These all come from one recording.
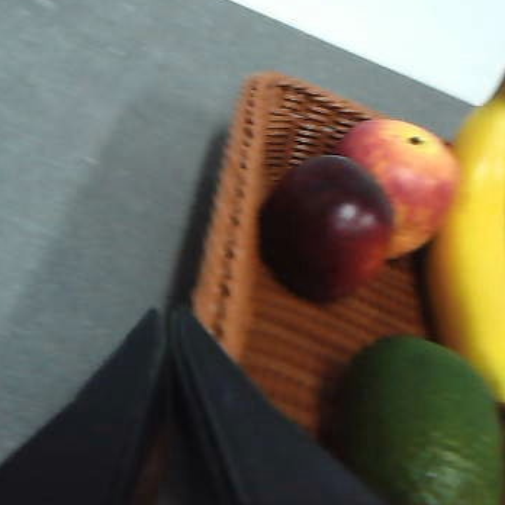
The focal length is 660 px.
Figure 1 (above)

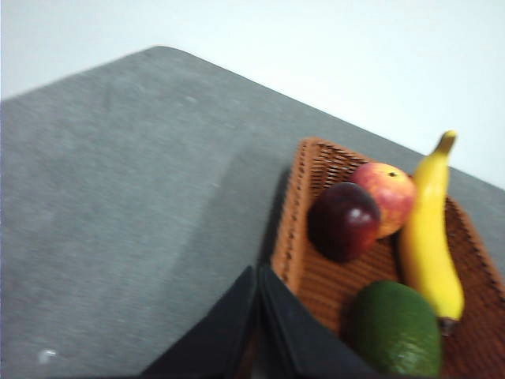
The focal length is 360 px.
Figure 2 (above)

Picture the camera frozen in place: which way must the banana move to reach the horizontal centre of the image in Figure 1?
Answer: left
